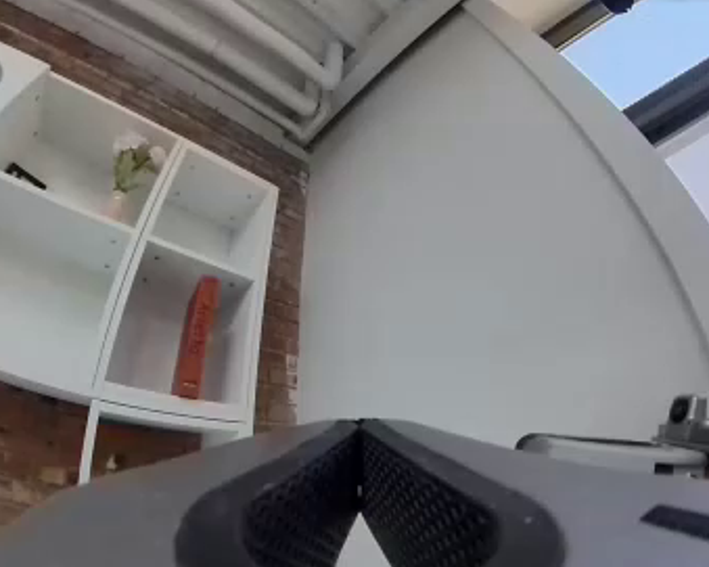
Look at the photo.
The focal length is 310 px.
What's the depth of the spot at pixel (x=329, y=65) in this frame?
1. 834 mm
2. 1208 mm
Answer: 2.
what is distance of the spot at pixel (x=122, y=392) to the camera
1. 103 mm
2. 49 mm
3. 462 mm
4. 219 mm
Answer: 3.
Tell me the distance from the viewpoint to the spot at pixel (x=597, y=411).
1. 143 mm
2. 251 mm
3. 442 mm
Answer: 3.
